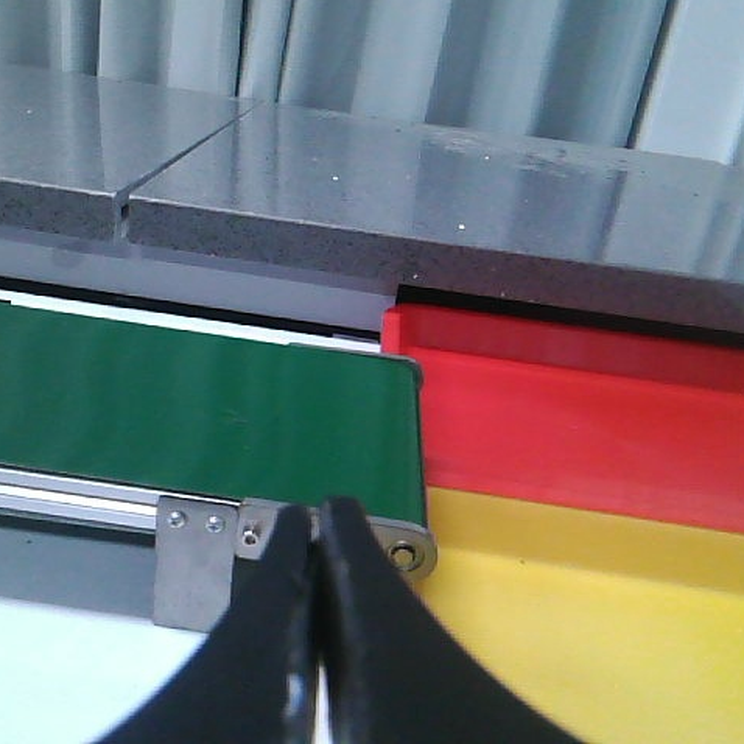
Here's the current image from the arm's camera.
Query: The yellow tray at x=612, y=635 on the left side of the tool?
Result: nope
Query: How much more forward travel do the fingers need to be level with the yellow tray at x=612, y=635?
Result: approximately 7.5 in
